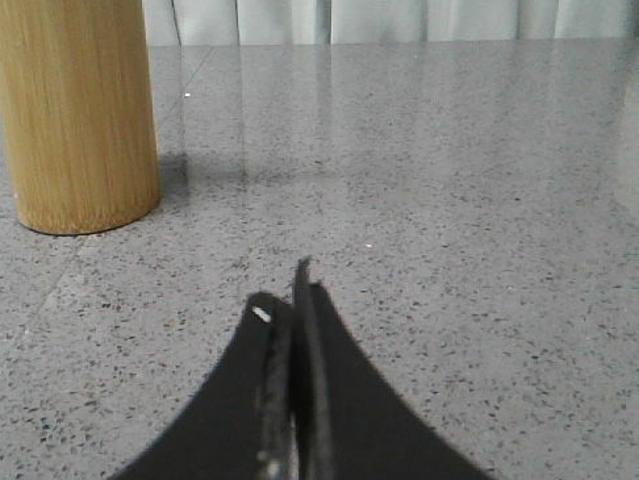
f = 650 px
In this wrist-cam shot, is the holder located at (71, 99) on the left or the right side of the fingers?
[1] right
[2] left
[2]
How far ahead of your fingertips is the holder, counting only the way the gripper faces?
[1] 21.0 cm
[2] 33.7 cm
[1]
